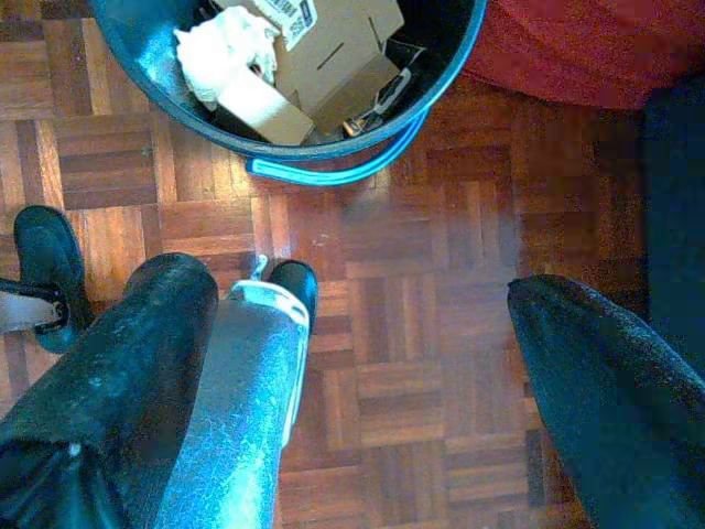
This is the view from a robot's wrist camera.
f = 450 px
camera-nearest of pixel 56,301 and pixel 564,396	Pixel 564,396
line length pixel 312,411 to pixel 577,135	549 mm
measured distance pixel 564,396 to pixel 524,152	607 mm
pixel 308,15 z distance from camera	440 mm
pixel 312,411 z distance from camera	641 mm
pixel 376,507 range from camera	657 mm
